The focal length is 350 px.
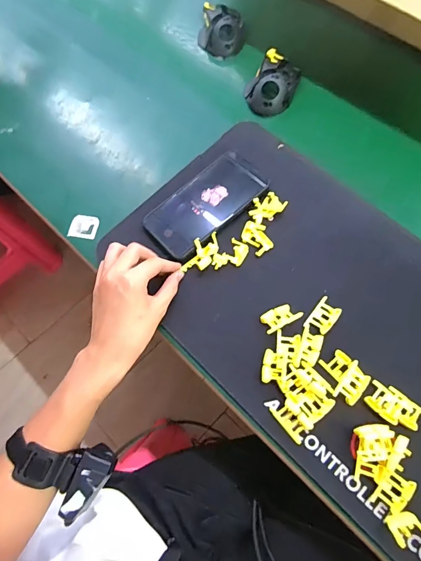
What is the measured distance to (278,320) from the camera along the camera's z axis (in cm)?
40.7

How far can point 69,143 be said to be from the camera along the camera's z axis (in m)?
0.54

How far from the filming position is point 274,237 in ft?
1.49

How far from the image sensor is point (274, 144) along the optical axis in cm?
50.7

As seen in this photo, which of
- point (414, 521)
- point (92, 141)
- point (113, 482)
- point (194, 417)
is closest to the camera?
point (414, 521)

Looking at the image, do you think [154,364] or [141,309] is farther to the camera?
[154,364]

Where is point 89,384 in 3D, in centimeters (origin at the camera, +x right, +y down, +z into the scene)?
(-12.2, 10.5, 35.0)

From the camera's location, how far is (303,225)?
0.46 m

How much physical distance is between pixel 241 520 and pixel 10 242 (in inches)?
38.12

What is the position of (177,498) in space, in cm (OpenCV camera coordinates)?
(-4.3, 28.1, 44.8)

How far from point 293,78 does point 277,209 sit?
0.23 metres

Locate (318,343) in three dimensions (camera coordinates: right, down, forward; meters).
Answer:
(0.121, 0.071, 0.400)

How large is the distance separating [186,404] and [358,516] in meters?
0.75

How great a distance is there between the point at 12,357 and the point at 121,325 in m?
0.97

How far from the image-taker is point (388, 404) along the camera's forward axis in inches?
14.74

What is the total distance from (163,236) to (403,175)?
44.6 cm

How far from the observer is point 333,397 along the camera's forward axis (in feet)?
1.24

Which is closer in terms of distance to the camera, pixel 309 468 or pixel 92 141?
pixel 309 468

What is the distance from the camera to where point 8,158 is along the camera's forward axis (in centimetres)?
58.2

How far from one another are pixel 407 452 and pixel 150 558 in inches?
12.04

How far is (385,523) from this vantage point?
34.2 cm

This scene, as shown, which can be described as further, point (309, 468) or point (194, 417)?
point (194, 417)

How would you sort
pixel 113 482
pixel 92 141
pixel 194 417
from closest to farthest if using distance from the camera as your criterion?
pixel 113 482, pixel 92 141, pixel 194 417
